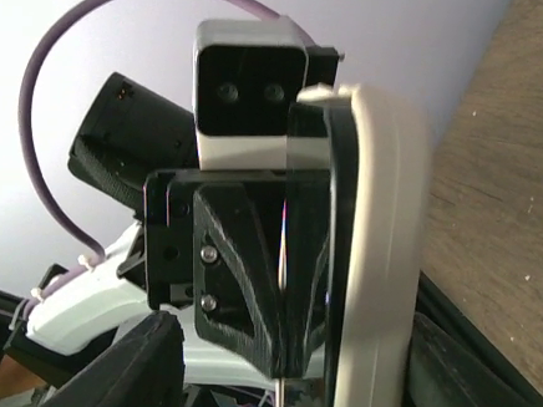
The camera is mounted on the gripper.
What's the depth to the point at (341, 342) in inches? Answer: 3.2
Is the point at (262, 143) nearer the camera than the point at (346, 59), or is it the reverse? Answer: point at (262, 143)
The point at (87, 141) — depth in inches? Answer: 10.6
The point at (289, 359) is how far from the camera in inches? Answer: 5.6
Need to know the nearer one: the point at (344, 273) or the point at (192, 198). Answer: point at (344, 273)
Estimate the true distance between the point at (289, 359) and the point at (192, 198). Report lengths in inches. Answer: 3.3
